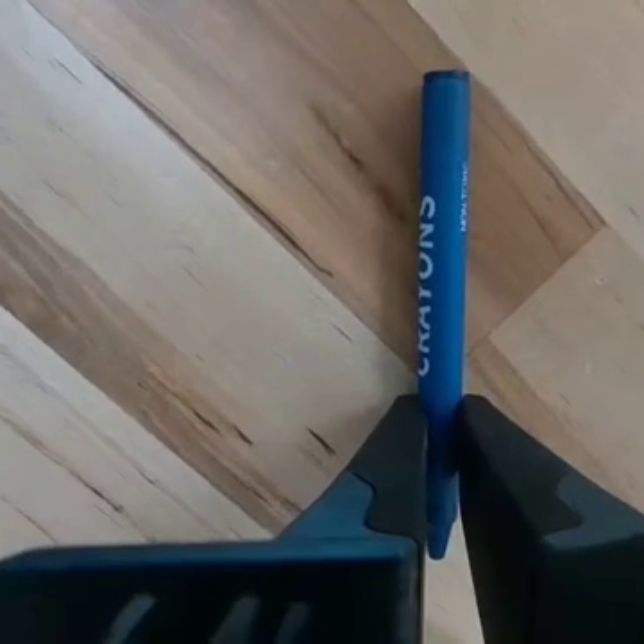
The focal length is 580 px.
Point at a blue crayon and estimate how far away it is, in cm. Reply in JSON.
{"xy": [440, 233], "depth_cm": 9.1}
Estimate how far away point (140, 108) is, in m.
0.094
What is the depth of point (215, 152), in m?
0.096
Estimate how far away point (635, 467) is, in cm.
11.0
